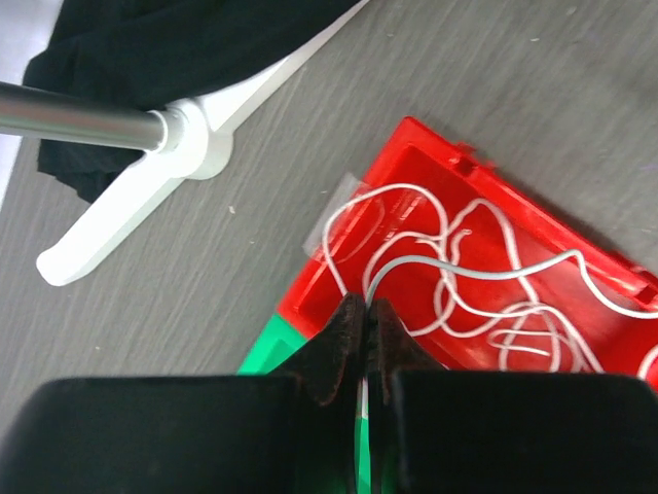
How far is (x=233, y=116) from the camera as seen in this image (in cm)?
30.2

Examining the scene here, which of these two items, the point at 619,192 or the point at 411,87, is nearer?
the point at 619,192

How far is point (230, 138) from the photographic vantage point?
319 millimetres

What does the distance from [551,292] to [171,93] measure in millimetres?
263

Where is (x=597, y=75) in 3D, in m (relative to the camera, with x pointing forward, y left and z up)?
(0.221, -0.142, 0.090)

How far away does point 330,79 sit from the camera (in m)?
0.284

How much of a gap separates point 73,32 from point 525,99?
326mm

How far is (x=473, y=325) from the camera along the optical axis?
0.865 ft

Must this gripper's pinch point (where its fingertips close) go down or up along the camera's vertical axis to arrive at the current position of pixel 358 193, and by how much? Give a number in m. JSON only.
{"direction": "up", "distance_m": 0.043}

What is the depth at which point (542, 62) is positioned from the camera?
23.1 cm

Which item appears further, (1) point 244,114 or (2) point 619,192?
(1) point 244,114

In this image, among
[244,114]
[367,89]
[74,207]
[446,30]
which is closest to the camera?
[446,30]

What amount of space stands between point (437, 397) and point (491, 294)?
9.49 inches

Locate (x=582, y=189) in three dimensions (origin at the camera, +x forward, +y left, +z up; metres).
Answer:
(0.233, -0.140, 0.032)

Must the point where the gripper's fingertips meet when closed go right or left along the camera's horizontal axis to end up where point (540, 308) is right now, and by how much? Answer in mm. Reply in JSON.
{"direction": "right", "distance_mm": 108}

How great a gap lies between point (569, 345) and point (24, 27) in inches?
18.23

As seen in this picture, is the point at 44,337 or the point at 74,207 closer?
the point at 74,207

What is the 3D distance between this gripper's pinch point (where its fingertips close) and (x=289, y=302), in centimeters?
8.9

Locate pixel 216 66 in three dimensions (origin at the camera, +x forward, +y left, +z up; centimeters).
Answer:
(28.0, 6.8, 11.1)

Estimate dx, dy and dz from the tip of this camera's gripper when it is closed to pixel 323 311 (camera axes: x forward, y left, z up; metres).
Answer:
(0.089, 0.014, -0.015)

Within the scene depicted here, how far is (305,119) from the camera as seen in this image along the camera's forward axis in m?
0.297

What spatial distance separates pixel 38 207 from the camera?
423 millimetres

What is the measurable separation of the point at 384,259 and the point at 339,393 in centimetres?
21.2

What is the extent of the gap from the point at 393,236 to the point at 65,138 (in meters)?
0.186

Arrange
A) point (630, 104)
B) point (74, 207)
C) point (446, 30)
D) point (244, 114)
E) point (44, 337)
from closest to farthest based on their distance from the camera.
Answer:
point (630, 104)
point (446, 30)
point (244, 114)
point (74, 207)
point (44, 337)

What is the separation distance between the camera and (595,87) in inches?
8.74

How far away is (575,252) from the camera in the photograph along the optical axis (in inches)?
6.70
